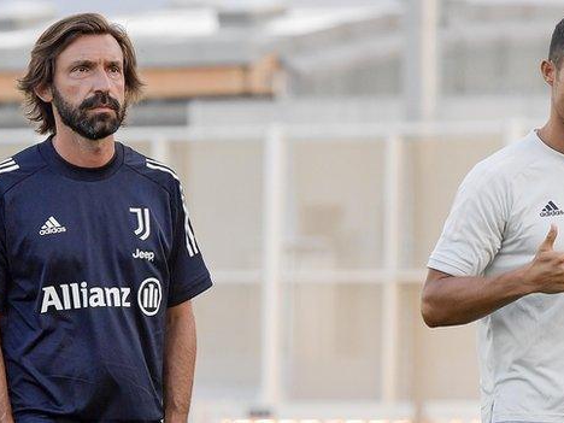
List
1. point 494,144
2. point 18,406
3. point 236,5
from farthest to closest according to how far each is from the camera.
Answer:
point 236,5, point 494,144, point 18,406

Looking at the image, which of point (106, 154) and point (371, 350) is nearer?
point (106, 154)

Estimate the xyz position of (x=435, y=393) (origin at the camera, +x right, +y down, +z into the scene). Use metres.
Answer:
(1.10, 1.30, 26.48)

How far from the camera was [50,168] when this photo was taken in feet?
30.9

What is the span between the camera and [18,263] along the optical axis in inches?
362

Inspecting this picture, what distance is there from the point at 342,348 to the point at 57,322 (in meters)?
18.0

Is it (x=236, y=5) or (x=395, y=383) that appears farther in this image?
(x=236, y=5)

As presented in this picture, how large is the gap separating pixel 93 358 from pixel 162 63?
1110 inches

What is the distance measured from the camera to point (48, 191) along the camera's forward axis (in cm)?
934

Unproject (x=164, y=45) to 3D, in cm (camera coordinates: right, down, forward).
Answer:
(-117, -166, 3698)

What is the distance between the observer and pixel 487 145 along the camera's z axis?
26.8 meters

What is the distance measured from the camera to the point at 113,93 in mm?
9385

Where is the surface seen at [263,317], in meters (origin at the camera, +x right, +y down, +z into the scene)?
(-0.14, 0.78, 27.41)

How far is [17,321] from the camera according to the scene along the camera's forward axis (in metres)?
9.25

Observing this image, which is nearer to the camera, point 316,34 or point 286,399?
point 286,399

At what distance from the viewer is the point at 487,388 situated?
10185mm

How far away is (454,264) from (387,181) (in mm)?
17263

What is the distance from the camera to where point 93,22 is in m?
9.53

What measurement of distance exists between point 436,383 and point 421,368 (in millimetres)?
159

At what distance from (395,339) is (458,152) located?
1428 mm

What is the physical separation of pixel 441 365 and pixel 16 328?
17478 millimetres

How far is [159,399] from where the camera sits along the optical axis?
31.1 ft

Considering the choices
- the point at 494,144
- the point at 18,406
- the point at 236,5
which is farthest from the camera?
the point at 236,5
